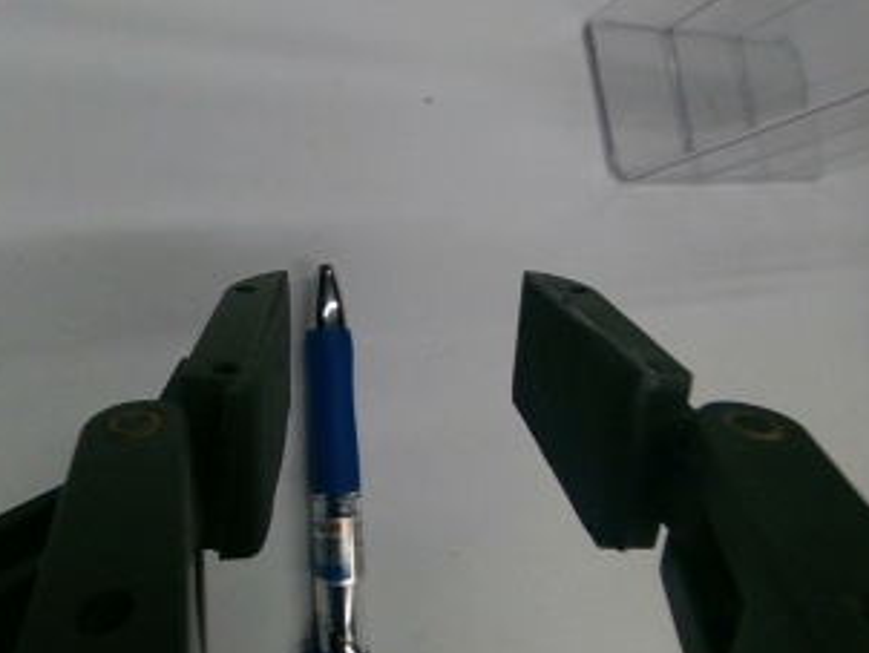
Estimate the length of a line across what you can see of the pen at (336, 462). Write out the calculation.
Physical span ≈ 1.2 cm
Endpoints: (310, 463), (359, 462)
Span in pixels = √((359 - 310)² + (463 - 462)²) = 49 px
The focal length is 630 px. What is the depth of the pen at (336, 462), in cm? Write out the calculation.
Distance = focal length × physical span / span in pixels = 630 × 1.2 / 49 = 15.4 cm
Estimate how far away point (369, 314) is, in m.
0.167
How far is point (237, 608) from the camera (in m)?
0.143
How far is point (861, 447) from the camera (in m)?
0.257
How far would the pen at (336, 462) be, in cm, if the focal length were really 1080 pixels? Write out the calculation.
Distance = focal length × physical span / span in pixels = 1080 × 1.2 / 49 = 26.4 cm
